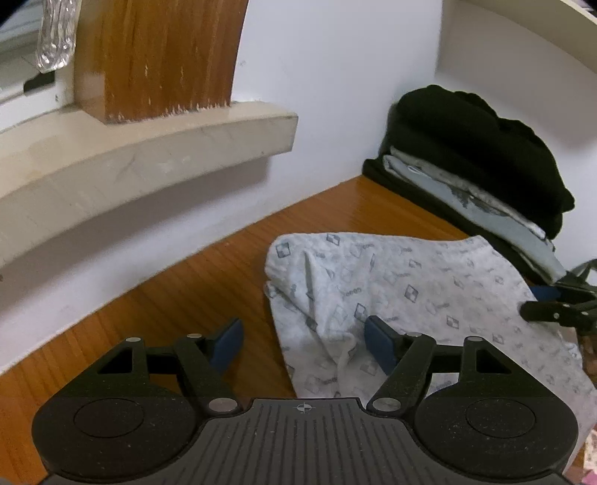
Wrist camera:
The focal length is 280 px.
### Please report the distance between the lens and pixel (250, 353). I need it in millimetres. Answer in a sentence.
Measured from the camera, pixel (250, 353) is 156mm away.

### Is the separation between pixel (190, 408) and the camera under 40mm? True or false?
False.

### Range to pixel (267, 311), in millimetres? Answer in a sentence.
In this image, the depth of pixel (267, 311) is roughly 183mm.

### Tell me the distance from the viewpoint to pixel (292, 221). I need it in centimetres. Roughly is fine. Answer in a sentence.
Pixel (292, 221) sits 27cm from the camera.

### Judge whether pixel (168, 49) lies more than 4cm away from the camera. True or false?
True.

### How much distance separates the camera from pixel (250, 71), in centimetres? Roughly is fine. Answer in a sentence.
The distance between the lens and pixel (250, 71) is 16cm.

